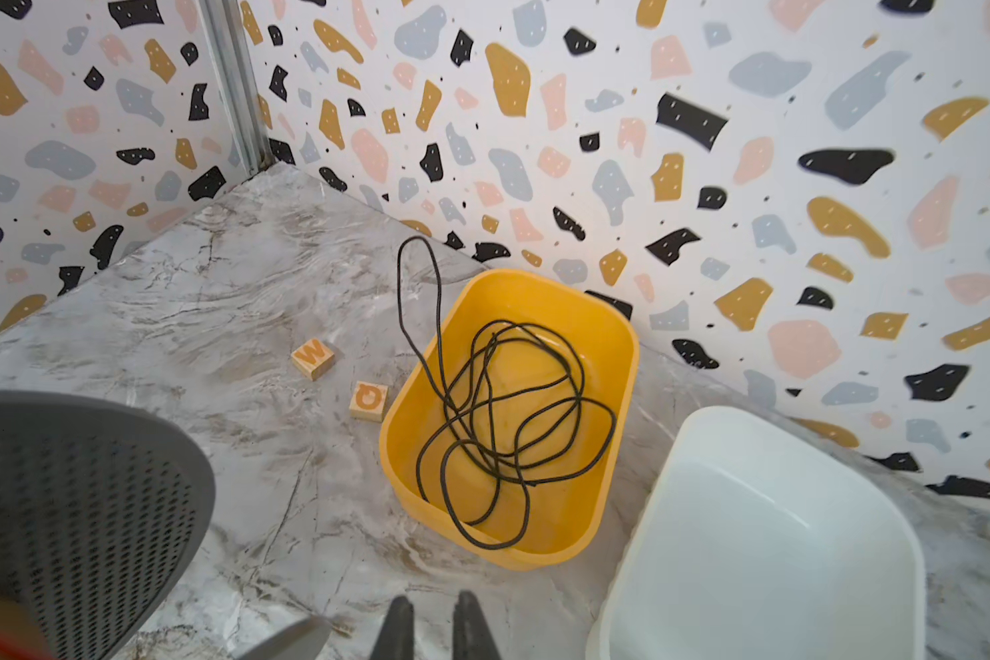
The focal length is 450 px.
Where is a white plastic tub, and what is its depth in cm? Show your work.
Location: (757, 641)
Edges: (611, 584), (924, 589)
Span in the image = √((924 - 611)² + (589 - 584)²) = 313 px
Physical span ≈ 20.3 cm
Depth = focal length · physical span / span in the image = 450 · 20.3 / 313 = 29.2 cm
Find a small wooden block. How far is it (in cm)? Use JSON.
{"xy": [313, 357], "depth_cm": 42.7}
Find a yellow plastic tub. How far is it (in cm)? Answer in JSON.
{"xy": [508, 294], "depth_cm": 45.0}
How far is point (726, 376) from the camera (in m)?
0.476
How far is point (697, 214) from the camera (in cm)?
39.7
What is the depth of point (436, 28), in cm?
42.0
